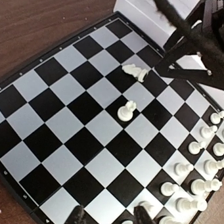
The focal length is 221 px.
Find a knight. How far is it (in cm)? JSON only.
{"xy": [136, 73], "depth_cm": 28.8}
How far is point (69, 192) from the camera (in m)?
0.21
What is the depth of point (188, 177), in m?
0.24
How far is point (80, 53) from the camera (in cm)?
28.5
